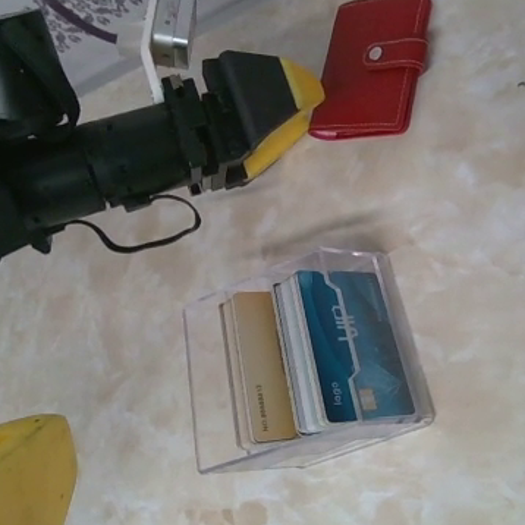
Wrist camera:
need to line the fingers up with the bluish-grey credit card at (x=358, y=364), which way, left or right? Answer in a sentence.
Relative to the end effector, the bluish-grey credit card at (x=358, y=364) falls on the right.

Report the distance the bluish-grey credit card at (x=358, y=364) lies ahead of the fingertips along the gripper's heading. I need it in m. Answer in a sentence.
The gripper's remaining advance to be level with the bluish-grey credit card at (x=358, y=364) is 0.17 m.

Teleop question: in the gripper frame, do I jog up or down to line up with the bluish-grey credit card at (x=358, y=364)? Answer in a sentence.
In gripper coordinates, pointing straight at the bluish-grey credit card at (x=358, y=364) requires the gripper to move down.

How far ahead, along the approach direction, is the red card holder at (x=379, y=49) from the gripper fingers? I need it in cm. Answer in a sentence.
Depth-wise, along the approach, the red card holder at (x=379, y=49) lies in front of the fingers by 33 cm.

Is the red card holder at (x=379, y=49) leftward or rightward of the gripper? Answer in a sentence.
In this image, the red card holder at (x=379, y=49) sits on the gripper's right.

